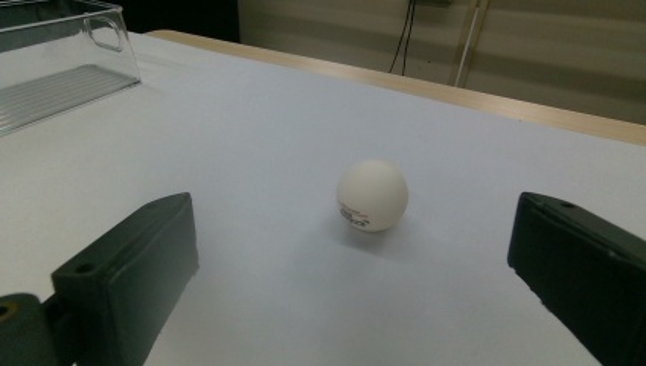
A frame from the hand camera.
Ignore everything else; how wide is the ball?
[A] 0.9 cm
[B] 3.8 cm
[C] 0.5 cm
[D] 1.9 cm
[B]

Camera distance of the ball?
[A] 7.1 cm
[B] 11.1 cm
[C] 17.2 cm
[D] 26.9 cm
[C]

